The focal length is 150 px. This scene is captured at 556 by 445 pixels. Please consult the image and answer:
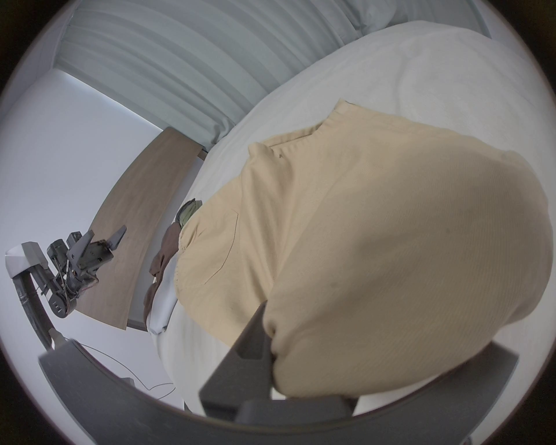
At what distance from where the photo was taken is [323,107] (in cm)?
24.8

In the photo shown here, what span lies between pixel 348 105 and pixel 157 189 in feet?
3.805

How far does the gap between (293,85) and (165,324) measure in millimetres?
1017

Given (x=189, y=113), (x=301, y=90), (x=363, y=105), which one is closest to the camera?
(x=363, y=105)

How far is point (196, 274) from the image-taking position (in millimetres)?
215

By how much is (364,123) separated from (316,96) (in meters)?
0.249

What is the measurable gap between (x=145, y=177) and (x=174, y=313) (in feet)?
3.222

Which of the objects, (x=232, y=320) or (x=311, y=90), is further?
(x=311, y=90)

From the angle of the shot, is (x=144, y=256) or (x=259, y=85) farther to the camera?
(x=259, y=85)

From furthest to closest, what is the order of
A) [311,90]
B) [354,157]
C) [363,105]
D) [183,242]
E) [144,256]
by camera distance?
1. [144,256]
2. [311,90]
3. [183,242]
4. [363,105]
5. [354,157]

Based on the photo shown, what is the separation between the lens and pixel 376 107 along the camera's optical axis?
0.481 feet

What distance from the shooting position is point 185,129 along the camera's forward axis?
3.383ft

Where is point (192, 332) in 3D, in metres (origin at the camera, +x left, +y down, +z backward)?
(0.158, 0.202, -0.215)

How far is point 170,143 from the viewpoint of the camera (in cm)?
99.4

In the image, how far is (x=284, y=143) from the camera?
0.198 meters

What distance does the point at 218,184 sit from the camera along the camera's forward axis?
477 millimetres

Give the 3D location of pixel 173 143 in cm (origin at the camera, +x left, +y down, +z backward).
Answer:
(87.6, -66.5, -101.1)

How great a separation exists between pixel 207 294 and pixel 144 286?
2.817 ft

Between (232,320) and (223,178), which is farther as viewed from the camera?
(223,178)

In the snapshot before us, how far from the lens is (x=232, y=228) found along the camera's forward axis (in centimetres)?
22.3

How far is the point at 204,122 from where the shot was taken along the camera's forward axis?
3.348 feet

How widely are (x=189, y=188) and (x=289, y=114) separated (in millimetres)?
1001

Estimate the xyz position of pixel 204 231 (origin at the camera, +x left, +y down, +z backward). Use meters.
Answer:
(0.142, 0.017, -0.275)
